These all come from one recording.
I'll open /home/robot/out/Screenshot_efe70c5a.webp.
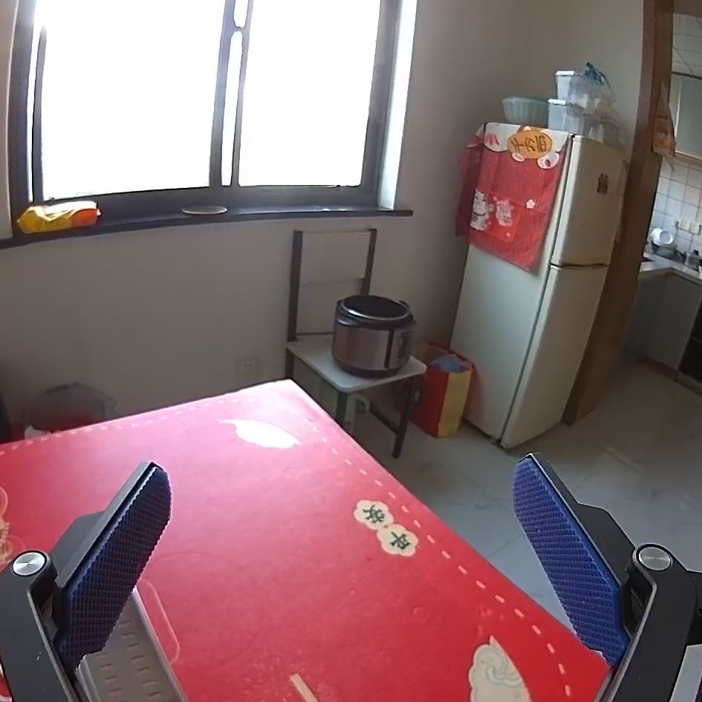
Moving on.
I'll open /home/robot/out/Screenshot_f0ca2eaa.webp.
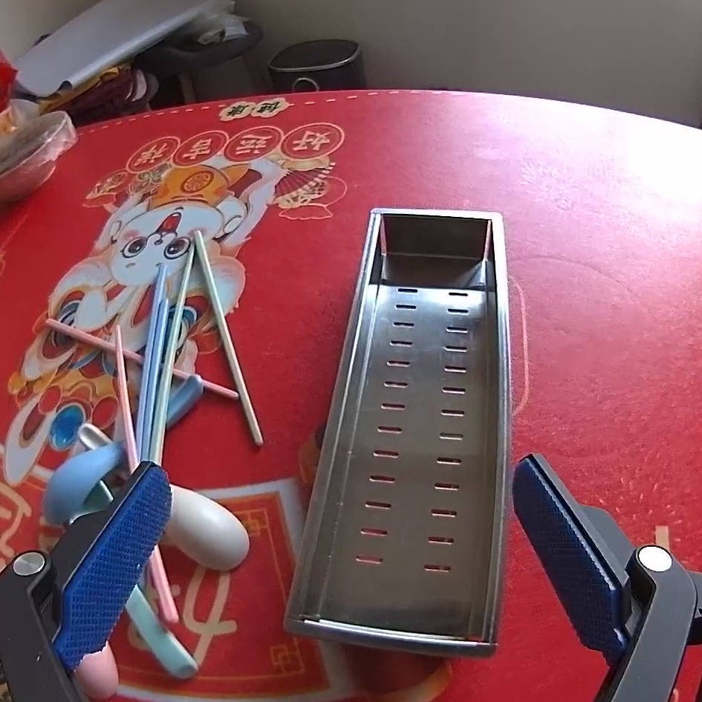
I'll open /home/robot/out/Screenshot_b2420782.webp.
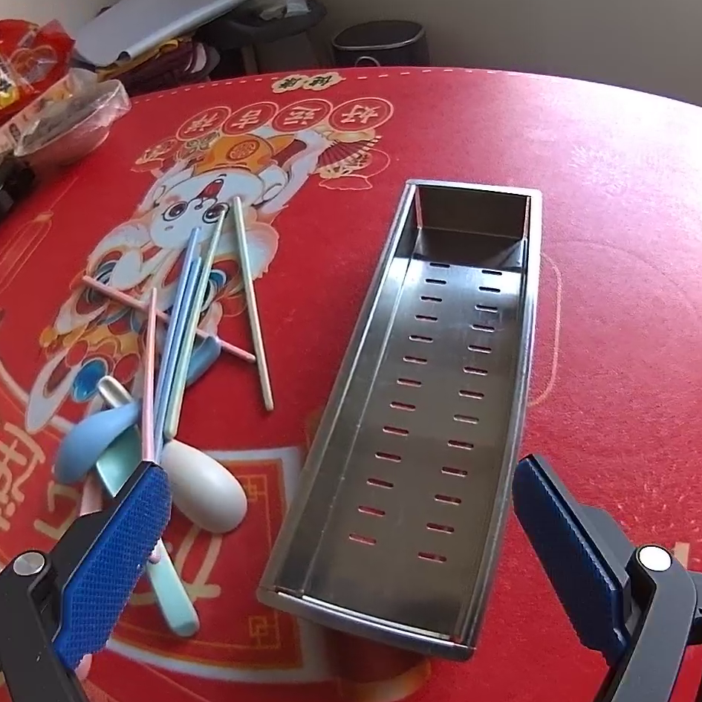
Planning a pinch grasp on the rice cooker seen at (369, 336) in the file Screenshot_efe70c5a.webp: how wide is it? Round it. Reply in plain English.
Approximately 0.3 meters.
